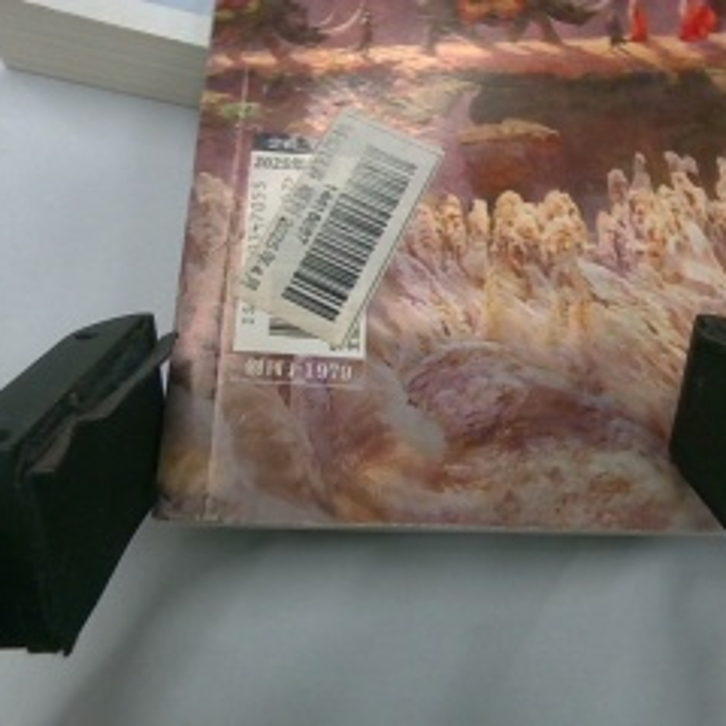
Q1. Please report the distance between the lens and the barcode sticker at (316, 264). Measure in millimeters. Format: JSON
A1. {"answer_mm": 100}

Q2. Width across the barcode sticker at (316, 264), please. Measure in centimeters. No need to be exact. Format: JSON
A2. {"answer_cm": 2}

